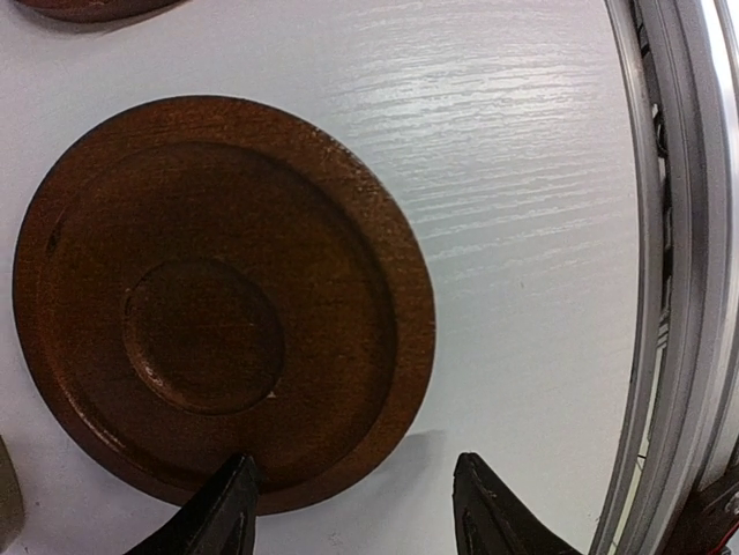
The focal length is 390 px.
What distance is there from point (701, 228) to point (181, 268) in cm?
15.4

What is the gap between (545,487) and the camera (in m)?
0.118

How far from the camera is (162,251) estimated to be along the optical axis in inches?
3.15

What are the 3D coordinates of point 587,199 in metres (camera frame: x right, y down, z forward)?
(0.062, -0.019, 0.094)

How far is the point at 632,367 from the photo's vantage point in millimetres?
109

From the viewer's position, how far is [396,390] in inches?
3.61

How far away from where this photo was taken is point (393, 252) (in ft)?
0.275

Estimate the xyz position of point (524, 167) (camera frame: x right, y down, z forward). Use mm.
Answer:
(42, -26, 90)

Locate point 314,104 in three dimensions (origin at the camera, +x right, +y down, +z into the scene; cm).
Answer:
(-1.0, -3.7, 8.3)

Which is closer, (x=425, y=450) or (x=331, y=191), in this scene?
(x=331, y=191)

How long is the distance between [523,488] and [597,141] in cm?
11.5

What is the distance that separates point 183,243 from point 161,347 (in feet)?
0.090

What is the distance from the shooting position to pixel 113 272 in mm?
80

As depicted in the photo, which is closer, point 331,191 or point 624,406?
point 331,191

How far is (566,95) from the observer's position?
8.7 centimetres

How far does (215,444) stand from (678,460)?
0.182 meters

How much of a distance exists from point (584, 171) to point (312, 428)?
9.8 centimetres

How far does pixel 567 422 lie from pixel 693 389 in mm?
61

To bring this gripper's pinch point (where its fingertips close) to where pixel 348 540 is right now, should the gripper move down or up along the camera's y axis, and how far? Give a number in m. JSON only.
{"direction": "down", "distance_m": 0.040}

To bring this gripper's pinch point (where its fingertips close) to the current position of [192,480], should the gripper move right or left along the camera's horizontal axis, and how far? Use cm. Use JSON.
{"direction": "left", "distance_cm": 4.7}

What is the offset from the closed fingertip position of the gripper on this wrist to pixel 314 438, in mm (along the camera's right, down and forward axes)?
(-11, -10, 1)

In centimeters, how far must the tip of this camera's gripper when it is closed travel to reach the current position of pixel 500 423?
4.6

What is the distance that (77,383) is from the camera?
8.6 cm

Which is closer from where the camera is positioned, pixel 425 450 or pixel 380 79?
pixel 380 79

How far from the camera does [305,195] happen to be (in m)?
0.081
